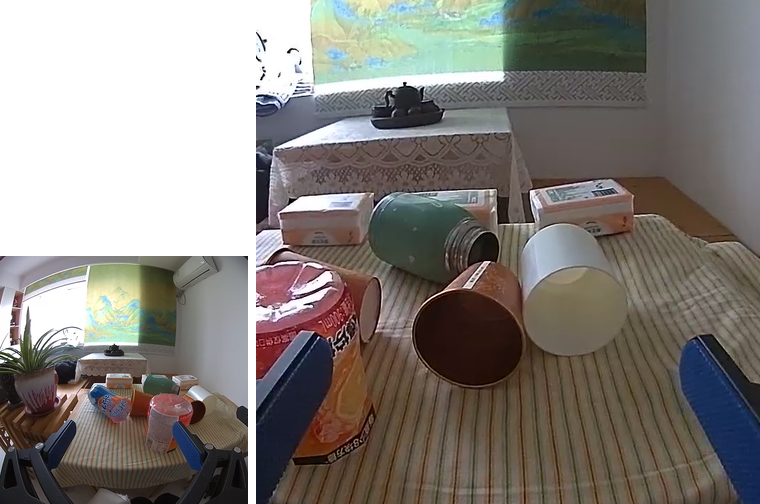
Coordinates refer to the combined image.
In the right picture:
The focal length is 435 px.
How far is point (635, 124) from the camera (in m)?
1.878
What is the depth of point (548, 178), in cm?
193.9
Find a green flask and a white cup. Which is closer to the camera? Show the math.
Green flask: pixel (429, 238), depth ~ 38.6 cm
White cup: pixel (570, 298), depth ~ 29.2 cm
Depths: 29.2 < 38.6
Closer to the camera: white cup
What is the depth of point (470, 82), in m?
1.794
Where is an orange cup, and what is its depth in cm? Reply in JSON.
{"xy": [470, 326], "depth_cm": 28.9}
